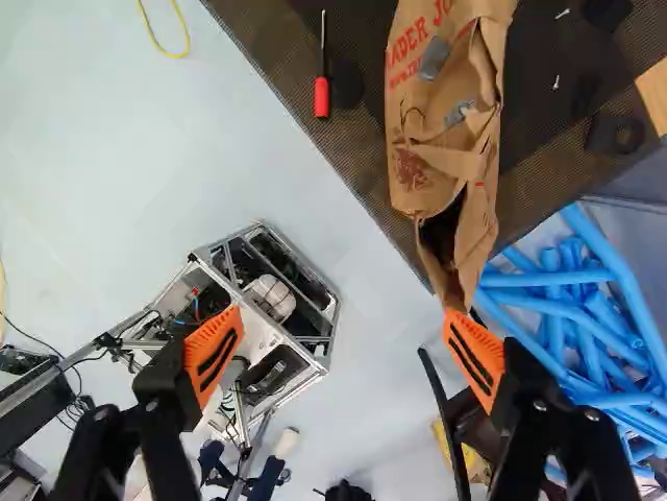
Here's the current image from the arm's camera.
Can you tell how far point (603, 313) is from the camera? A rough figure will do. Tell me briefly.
Somewhere near 1.04m.

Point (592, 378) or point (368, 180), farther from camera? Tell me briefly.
Point (592, 378), by depth.

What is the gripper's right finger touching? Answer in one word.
Bag

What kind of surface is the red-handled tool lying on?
A dark, textured surface

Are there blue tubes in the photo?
Yes, there is a pile of blue tubes on the right.

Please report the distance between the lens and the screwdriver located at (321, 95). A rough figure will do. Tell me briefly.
Close to 0.45m.

